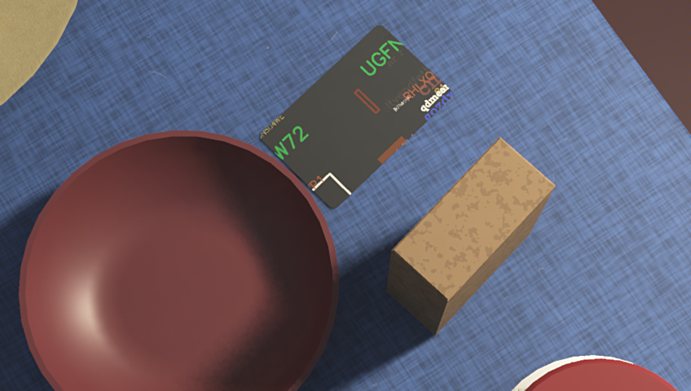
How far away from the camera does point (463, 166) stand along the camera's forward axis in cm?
70.8

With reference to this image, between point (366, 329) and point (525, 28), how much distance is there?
0.175 metres

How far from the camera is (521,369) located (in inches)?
26.89

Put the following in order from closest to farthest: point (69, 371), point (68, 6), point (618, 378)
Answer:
point (618, 378) → point (69, 371) → point (68, 6)

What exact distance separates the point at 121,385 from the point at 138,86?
15.3cm

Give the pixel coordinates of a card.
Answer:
(356, 116)

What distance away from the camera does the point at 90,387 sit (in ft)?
2.172

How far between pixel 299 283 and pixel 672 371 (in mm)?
184

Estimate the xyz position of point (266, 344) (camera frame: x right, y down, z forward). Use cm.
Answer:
(-3.8, 7.1, 67.9)

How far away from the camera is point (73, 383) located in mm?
658

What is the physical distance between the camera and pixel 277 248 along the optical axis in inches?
27.14

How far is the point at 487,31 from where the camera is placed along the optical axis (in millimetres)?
726

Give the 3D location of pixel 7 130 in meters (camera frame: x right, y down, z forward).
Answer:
(-0.169, -0.032, 0.714)

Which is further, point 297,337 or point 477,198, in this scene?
point 297,337

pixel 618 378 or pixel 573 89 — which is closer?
pixel 618 378

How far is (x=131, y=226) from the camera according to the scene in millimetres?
696

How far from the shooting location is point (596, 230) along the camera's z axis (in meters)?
0.700

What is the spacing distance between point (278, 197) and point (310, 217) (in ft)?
0.069
